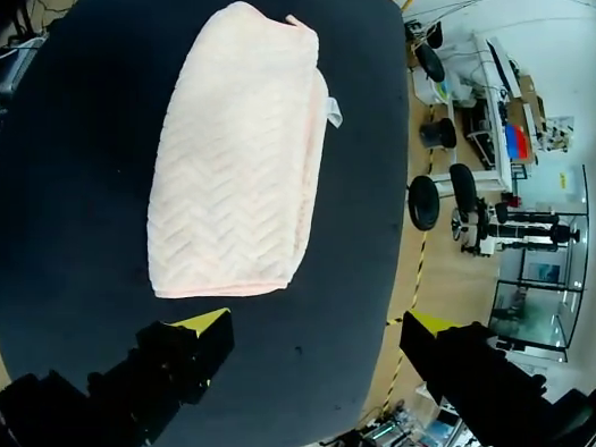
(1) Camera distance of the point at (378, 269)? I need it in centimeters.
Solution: 38.4 cm
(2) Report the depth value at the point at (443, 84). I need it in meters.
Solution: 1.449 m
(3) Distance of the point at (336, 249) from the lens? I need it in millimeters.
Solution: 338 mm
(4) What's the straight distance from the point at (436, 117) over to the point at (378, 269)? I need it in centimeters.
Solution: 202.7 cm
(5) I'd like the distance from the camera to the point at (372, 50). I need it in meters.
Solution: 0.379 m
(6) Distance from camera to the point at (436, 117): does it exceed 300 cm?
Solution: no
